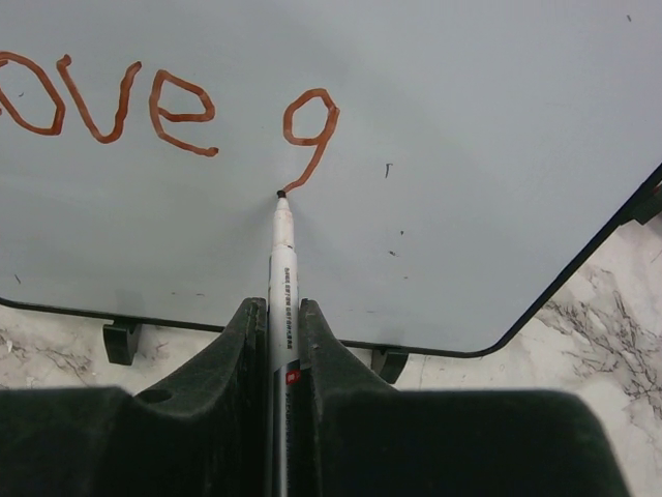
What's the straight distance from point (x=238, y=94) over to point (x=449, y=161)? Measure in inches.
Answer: 3.3
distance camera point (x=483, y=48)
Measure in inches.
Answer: 5.7
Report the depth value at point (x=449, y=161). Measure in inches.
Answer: 6.9
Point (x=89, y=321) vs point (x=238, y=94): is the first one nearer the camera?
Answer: No.
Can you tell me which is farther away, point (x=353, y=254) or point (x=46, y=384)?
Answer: point (x=46, y=384)
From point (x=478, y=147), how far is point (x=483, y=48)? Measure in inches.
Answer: 1.5
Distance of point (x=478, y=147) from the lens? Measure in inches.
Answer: 6.7
